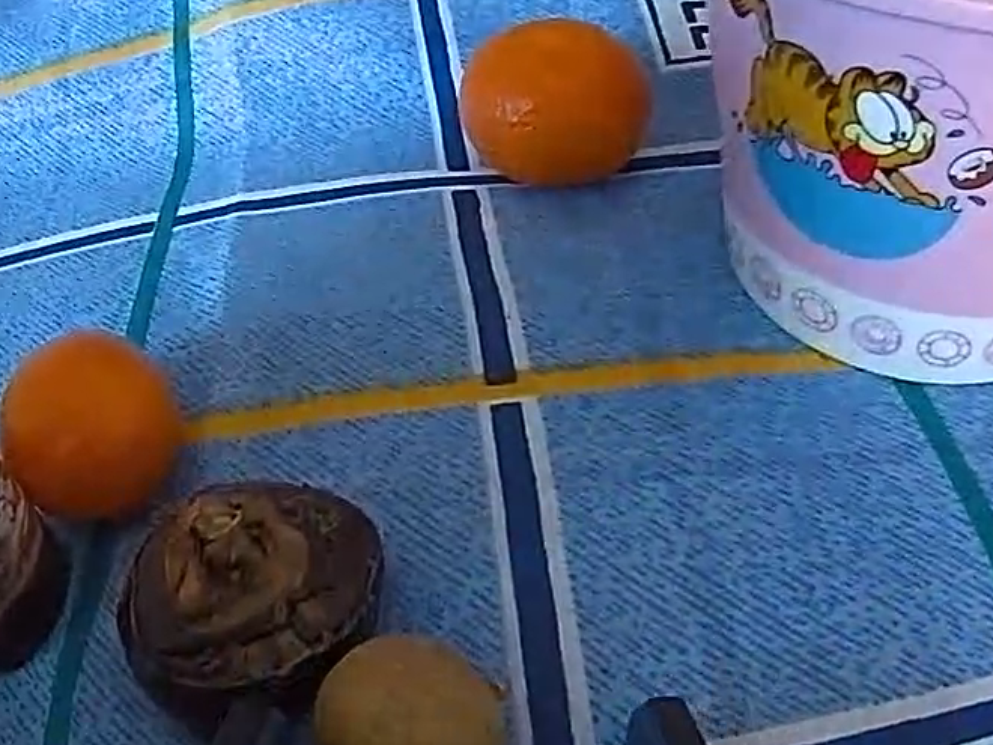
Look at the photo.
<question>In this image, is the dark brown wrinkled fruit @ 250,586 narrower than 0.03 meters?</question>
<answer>No</answer>
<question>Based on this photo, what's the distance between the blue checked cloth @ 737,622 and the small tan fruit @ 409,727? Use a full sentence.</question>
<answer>From the blue checked cloth @ 737,622 to the small tan fruit @ 409,727 it is 0.055 meters.</answer>
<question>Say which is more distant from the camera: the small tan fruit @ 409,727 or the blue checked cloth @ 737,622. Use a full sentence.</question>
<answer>Comparing the small tan fruit @ 409,727 with the blue checked cloth @ 737,622, the object at greater depth is the blue checked cloth.</answer>
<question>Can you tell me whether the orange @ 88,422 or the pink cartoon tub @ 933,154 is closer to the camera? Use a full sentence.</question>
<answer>Of the orange @ 88,422 and the pink cartoon tub @ 933,154, the camera is closer to the pink cartoon tub.</answer>
